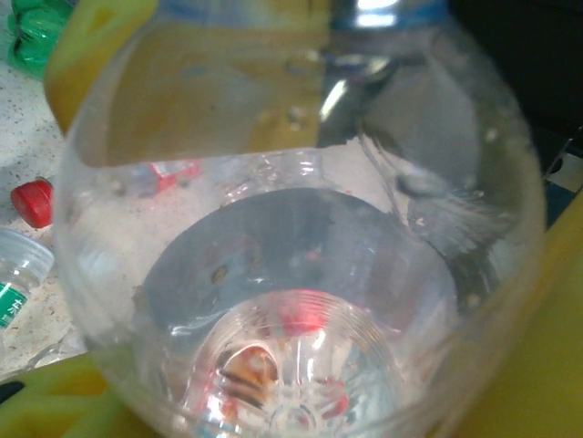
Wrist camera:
Could you estimate how far pixel (25, 322) is from the camera?
[1] 0.489 metres [2] 0.235 metres [3] 2.116 metres [4] 1.017 metres
2
checking depth order, pixel (147, 422) or pixel (38, 32) nearer the camera?
[1] pixel (147, 422) [2] pixel (38, 32)
1
Estimate how far from the lens pixel (13, 157) is.
[1] 0.158 metres [2] 0.420 metres [3] 0.258 metres [4] 0.685 metres
3
